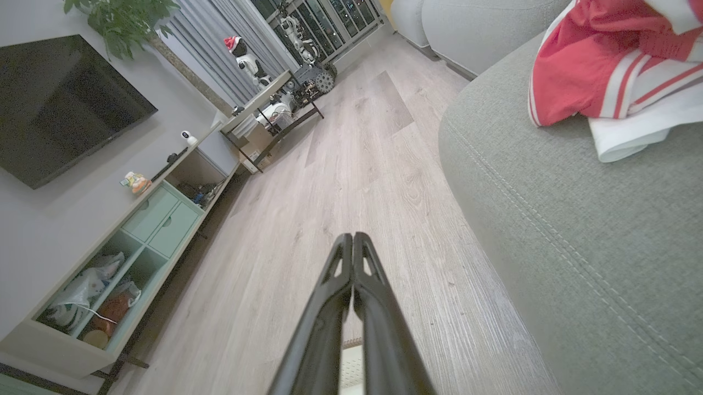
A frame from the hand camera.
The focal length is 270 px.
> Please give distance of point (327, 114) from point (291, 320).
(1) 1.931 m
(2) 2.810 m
(1) 1.931 m
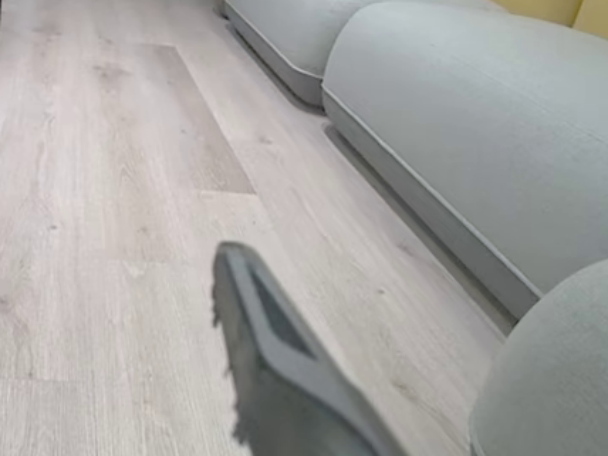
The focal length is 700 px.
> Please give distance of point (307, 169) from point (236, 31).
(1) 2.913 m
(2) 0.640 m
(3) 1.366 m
(3) 1.366 m
